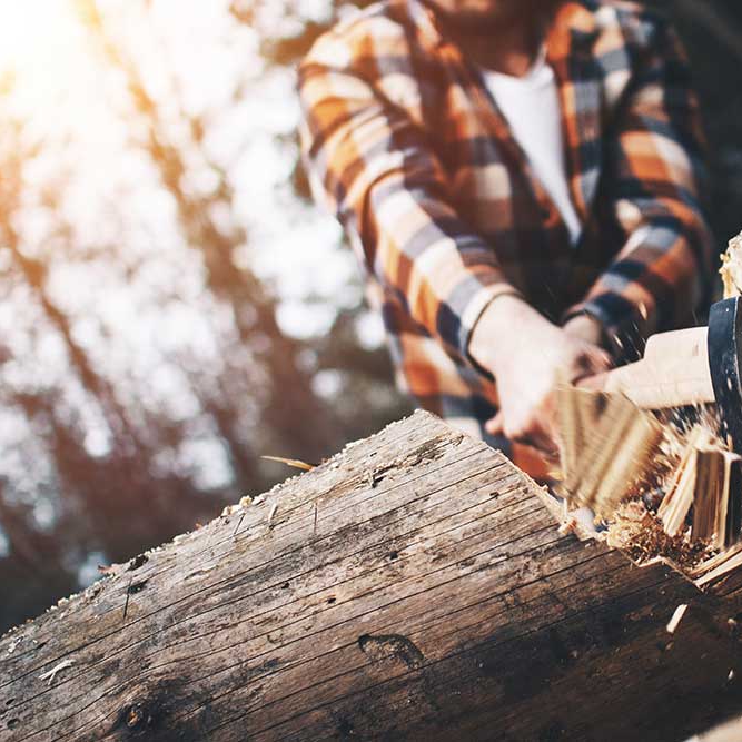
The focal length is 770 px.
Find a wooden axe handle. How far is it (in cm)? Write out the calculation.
Position in the image: (663, 373)
Edge pixels: (576, 385), (706, 360)
Size in the image = √((706 − 576)² + (385 − 360)²) = 132 px
Physical size ≈ 9.9 cm
Depth = focal length × physical size ÷ size in the image = 770 × 9.9 ÷ 132 = 57.8 cm
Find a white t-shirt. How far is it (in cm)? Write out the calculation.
Position in the image: (537, 129)
Edge pixels: (517, 78), (575, 240)
Size in the image = √((575 − 517)² + (240 − 78)²) = 172 px
Physical size ≈ 23.6 cm
Depth = focal length × physical size ÷ size in the image = 770 × 23.6 ÷ 172 = 105.7 cm
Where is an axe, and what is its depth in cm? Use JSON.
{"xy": [723, 385], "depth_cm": 52.1}
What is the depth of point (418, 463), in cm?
56.5
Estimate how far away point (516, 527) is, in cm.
52.7
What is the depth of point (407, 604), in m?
0.517
